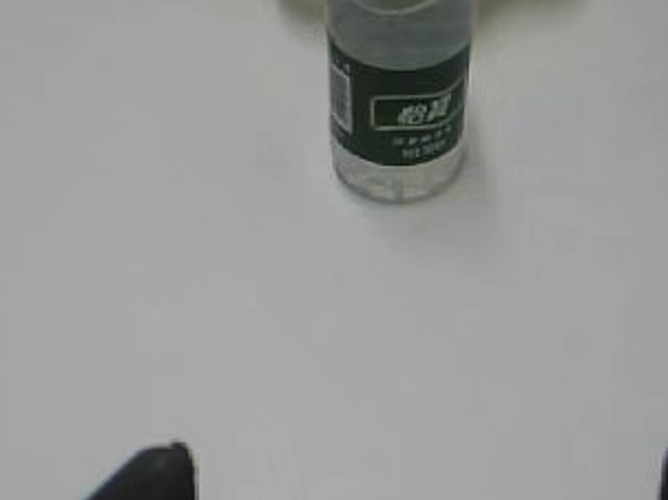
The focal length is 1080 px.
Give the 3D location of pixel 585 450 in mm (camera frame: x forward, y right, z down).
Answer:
(387, 90, 72)

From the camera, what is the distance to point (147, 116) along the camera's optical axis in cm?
50.7

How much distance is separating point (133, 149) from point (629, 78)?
0.235 meters

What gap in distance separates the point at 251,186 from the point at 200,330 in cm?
7.8

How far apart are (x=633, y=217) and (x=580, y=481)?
0.425ft

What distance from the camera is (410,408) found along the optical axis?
402mm

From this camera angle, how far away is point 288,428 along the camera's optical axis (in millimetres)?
398

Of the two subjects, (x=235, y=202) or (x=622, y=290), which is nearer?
(x=622, y=290)

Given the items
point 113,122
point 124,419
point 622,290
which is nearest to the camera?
point 124,419

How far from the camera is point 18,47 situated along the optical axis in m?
0.541

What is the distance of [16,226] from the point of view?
0.466 m

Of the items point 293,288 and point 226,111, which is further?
point 226,111

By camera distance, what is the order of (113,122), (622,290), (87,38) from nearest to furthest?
1. (622,290)
2. (113,122)
3. (87,38)

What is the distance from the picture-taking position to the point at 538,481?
0.380m

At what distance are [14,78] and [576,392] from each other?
11.93 inches

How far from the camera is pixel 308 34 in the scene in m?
0.542

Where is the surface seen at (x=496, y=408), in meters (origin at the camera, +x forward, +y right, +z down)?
(0.400, 0.060, 0.059)

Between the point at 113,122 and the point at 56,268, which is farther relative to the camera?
the point at 113,122

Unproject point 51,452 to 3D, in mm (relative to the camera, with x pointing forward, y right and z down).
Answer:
(395, -100, 72)

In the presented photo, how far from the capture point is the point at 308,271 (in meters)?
0.445

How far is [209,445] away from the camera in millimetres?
395

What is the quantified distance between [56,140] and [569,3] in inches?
10.37

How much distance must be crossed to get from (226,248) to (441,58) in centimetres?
11.9
